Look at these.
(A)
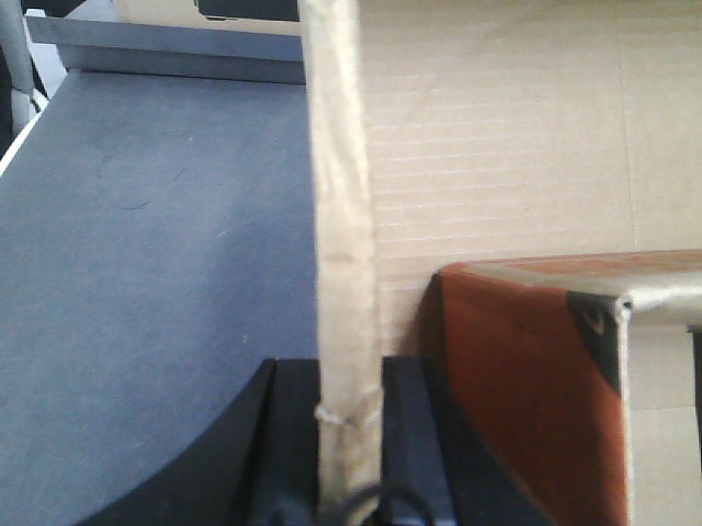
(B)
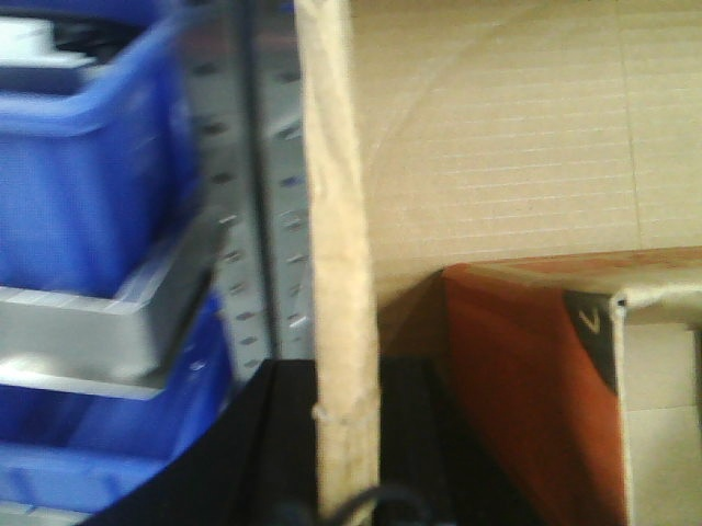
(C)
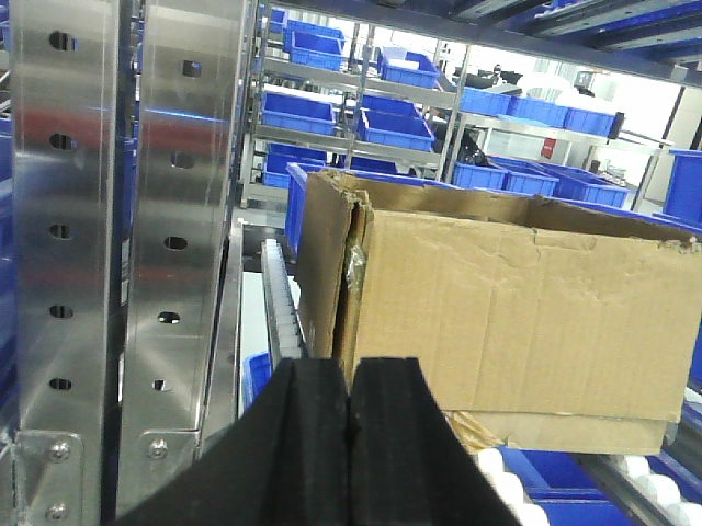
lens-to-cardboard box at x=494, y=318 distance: 43 centimeters.
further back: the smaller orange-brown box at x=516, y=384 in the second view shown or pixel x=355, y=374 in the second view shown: The smaller orange-brown box at x=516, y=384 in the second view shown.
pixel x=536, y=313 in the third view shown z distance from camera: 43 centimeters.
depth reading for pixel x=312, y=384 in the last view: 10 centimeters.
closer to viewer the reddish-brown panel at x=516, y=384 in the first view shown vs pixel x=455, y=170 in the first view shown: The reddish-brown panel at x=516, y=384 in the first view shown.
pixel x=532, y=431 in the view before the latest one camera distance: 16 centimeters.
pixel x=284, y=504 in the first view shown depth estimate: 7 centimeters.
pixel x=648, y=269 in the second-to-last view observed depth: 13 centimeters.
